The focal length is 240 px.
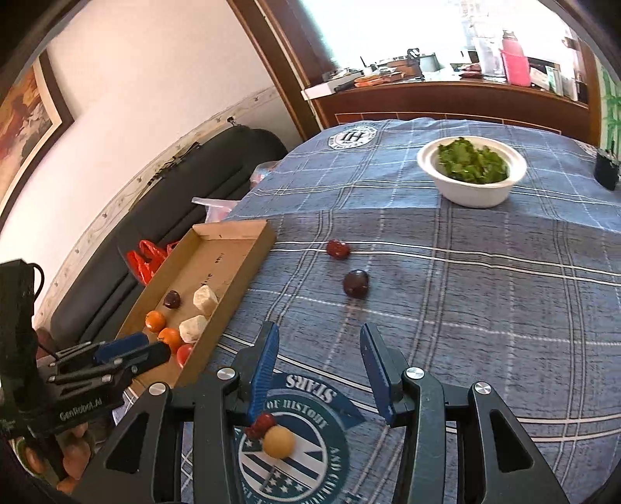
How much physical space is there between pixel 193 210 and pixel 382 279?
3.642 ft

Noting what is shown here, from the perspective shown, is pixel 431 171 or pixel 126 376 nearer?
pixel 126 376

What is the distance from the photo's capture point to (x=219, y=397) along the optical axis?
0.063 m

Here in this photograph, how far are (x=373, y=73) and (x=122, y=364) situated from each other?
3.645 feet

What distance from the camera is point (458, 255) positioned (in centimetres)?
21.7

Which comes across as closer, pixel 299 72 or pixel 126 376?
pixel 126 376

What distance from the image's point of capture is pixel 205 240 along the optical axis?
440 millimetres

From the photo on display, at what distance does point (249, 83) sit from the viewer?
1191mm

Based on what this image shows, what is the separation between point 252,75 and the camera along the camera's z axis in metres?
1.179

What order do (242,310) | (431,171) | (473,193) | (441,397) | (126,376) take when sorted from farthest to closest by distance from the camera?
(242,310) → (431,171) → (473,193) → (126,376) → (441,397)

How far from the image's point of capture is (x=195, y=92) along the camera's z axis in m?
1.026

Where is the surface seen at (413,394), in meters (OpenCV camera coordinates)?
(0.032, 0.042, 0.067)

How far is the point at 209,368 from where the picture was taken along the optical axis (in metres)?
0.242

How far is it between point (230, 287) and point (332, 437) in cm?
19.9

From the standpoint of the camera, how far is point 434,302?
197 millimetres

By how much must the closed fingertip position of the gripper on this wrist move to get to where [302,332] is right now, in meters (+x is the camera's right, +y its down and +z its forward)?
(-0.015, 0.029, 0.103)

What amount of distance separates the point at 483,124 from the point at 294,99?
1.185 m

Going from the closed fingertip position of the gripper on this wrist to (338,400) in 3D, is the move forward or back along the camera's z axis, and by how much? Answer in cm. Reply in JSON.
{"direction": "forward", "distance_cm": 4.4}

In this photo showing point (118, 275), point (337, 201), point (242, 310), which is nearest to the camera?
point (242, 310)

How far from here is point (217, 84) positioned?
108.3 centimetres

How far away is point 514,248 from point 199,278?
0.438 metres

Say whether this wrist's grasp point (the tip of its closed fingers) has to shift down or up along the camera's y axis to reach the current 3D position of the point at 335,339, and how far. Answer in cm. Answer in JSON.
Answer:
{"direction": "down", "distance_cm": 3.1}

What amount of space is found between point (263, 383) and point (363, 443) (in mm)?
122

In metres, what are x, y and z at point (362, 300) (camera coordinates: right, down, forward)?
(0.045, 0.033, 0.230)

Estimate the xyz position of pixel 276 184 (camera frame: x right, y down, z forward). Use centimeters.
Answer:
(-8.6, -17.9, 49.4)

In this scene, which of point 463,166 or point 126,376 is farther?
point 463,166

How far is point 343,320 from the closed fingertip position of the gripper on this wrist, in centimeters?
10.0
